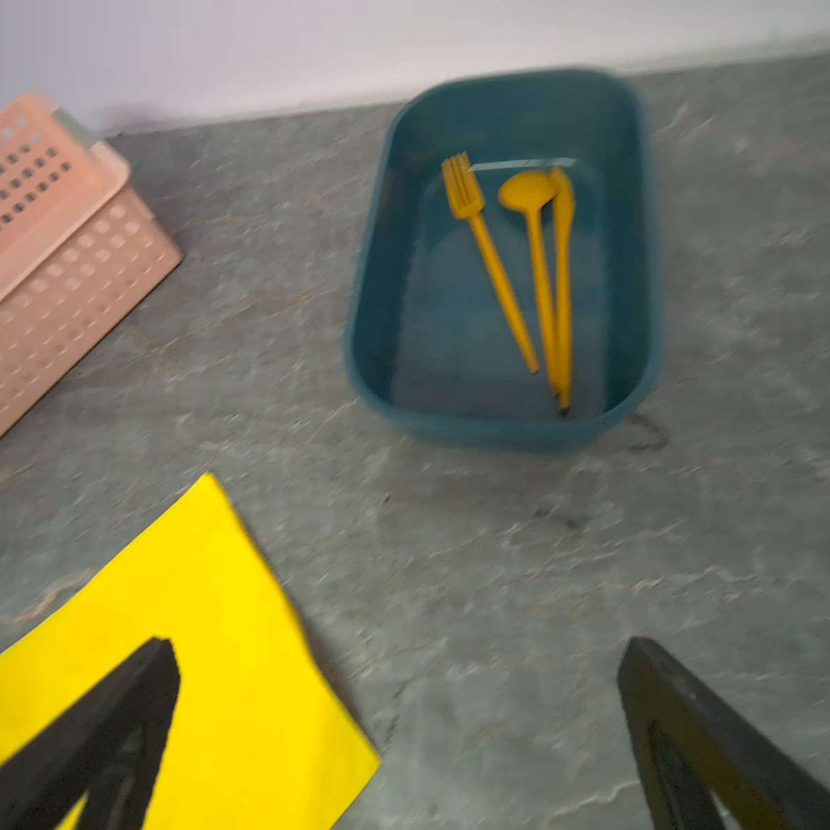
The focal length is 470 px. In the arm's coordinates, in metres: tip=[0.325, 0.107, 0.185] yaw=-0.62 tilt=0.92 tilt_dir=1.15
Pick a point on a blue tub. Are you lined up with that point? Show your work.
Blue tub: pixel (438, 373)
Spot straight below the gripper: (477, 639)
Error right in the picture ≈ -0.013 m
Error up in the picture ≈ 0.151 m
Picture right, in the arm's axes = (cos(yaw), sin(yaw)) = (cos(-0.62), sin(-0.62)) = (0.814, -0.581)
Picture up, in the arm's axes = (-sin(yaw), cos(yaw)) = (0.581, 0.814)
Move = error right × picture right + error up × picture up = -0.013 × (0.814, -0.581) + 0.151 × (0.581, 0.814) = (0.077, 0.130) m
Target = tip + move = (0.325, 0.107) + (0.077, 0.130) = (0.402, 0.237) m
Length of the move = √(0.077² + 0.130²) = 0.151 m
Lined up (within 0.02 m)? 0.151 ≥ 0.02, so no
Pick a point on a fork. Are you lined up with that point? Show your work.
Fork: pixel (456, 171)
Spot straight below the gripper: (477, 639)
Error right in the picture ≈ 0.010 m, ignoring height (the point only appears left of the landing spot because of the viewpoint)
Error up in the picture ≈ 0.306 m
Picture right, in the arm's axes = (cos(yaw), sin(yaw)) = (cos(-0.62), sin(-0.62)) = (0.814, -0.581)
Picture up, in the arm's axes = (-sin(yaw), cos(yaw)) = (0.581, 0.814)
Move = error right × picture right + error up × picture up = 0.010 × (0.814, -0.581) + 0.306 × (0.581, 0.814) = (0.186, 0.243) m
Target = tip + move = (0.325, 0.107) + (0.186, 0.243) = (0.511, 0.350) m
Length of the move = √(0.186² + 0.243²) = 0.306 m
Lined up (within 0.02 m)? 0.306 ≥ 0.02, so no
